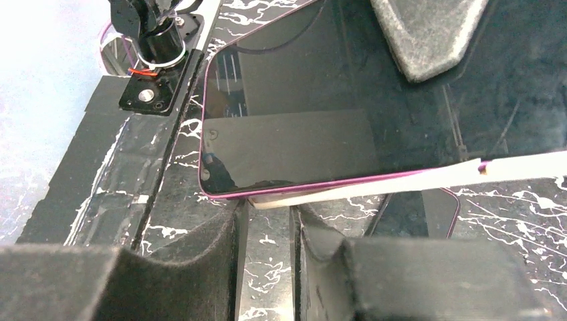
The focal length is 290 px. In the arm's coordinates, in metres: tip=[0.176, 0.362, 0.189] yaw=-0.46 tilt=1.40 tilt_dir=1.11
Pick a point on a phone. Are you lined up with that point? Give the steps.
Phone: pixel (319, 120)
Spot straight below the gripper: (268, 197)
Error right in the image ≈ 0.017 m
Error up in the image ≈ -0.003 m
Image right, in the arm's axes = (cos(yaw), sin(yaw)) = (cos(-0.46), sin(-0.46)) = (0.896, -0.444)
Image up, in the arm's axes = (-sin(yaw), cos(yaw)) = (0.444, 0.896)
Move = error right × image right + error up × image up = 0.017 × (0.896, -0.444) + (-0.003) × (0.444, 0.896) = (0.014, -0.010) m
New position = tip + move = (0.176, 0.362) + (0.014, -0.010) = (0.190, 0.352) m
Length of the move = √(0.014² + (-0.010)²) = 0.017 m
Lined up (within 0.02 m)? 0.017 < 0.02, so yes
